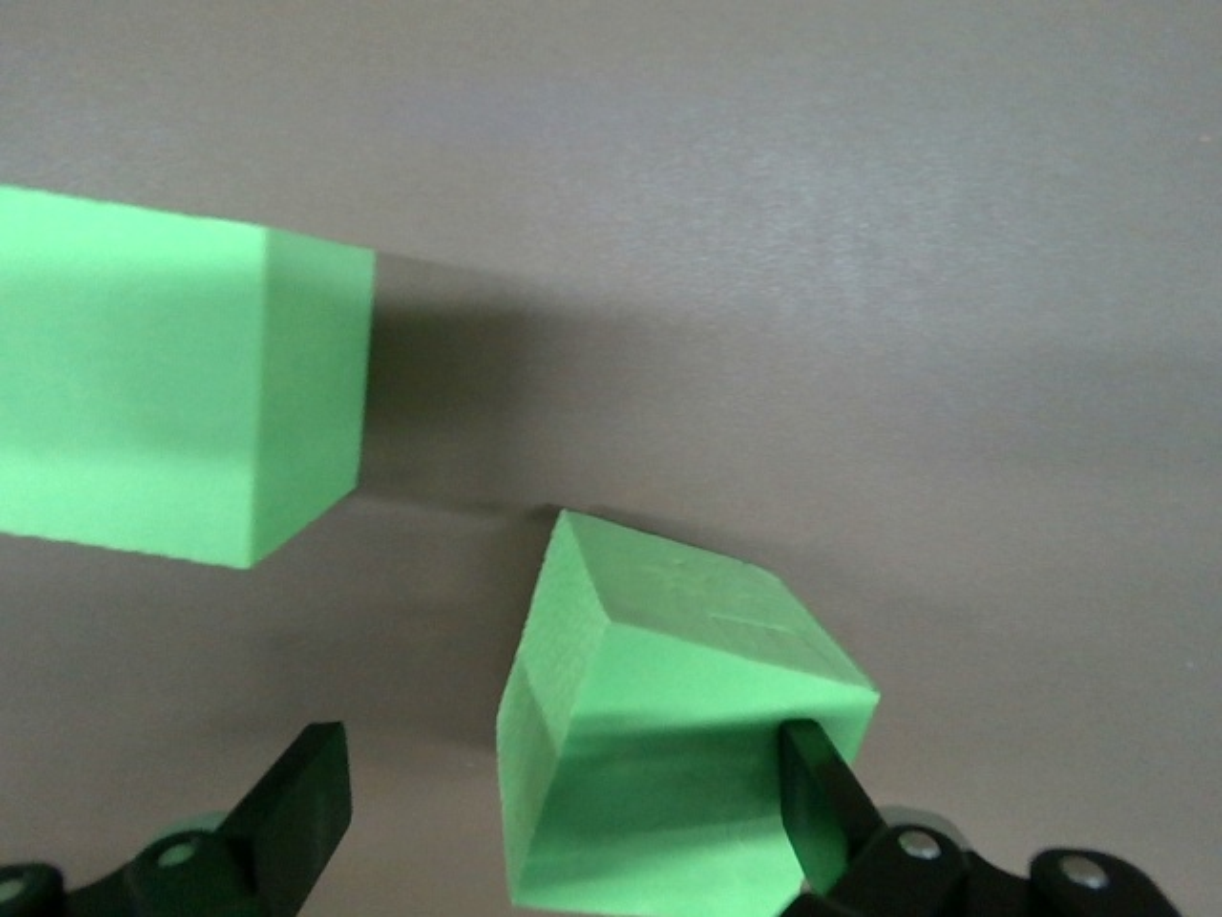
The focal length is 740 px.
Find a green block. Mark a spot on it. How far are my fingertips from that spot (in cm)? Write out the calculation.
Where the fingertips would meet: pixel (567, 730), depth ≈ 16.4 cm
Green block: pixel (184, 354), depth ≈ 12.4 cm
Ahead = object depth - fingertip depth = 12.4 - 16.4 = -4.0 cm
Right of the fingertips ≈ -6.2 cm
Down from the fingertips ≈ -7.8 cm
Total distance = sqrt(ahead^2 + right^2 + down^2) = sqrt((-4.0)^2 + (-6.2)^2 + (-7.8)^2) = 10.7 cm
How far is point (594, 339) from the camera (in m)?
0.18
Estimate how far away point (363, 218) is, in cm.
17.5
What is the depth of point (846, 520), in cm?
19.1
